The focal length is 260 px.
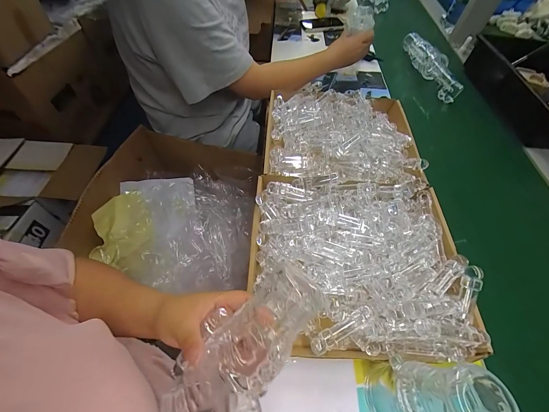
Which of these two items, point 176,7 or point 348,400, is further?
point 176,7

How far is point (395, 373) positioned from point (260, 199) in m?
0.285

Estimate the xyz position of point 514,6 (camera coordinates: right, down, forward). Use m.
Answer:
(0.998, -0.832, 1.100)

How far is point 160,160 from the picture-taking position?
2.613ft

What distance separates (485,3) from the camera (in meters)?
0.871

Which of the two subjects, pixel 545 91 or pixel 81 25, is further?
pixel 81 25

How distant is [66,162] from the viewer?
1.247 metres

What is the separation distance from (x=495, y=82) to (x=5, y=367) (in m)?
1.149

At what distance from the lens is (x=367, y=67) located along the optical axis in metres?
0.804

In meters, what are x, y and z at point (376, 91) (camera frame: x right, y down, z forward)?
(0.289, -0.325, 0.748)

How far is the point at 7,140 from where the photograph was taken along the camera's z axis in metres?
1.242

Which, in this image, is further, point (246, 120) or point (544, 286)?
point (246, 120)

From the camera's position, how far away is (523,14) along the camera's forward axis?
1.088m

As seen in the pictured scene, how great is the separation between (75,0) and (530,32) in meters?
2.119

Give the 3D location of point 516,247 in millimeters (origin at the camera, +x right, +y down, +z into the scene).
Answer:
(478, 83, 522)

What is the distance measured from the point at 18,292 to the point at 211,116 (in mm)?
617

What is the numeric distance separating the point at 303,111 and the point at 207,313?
1.504 feet

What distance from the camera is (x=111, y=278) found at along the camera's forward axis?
36.2 cm

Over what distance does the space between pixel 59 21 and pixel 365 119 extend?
1614mm

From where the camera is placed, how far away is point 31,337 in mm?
213

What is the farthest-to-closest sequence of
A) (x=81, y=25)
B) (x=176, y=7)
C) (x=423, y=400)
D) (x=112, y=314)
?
1. (x=81, y=25)
2. (x=176, y=7)
3. (x=112, y=314)
4. (x=423, y=400)

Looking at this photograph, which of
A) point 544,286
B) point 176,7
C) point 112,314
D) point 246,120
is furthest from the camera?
point 246,120

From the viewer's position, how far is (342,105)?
59.6 cm
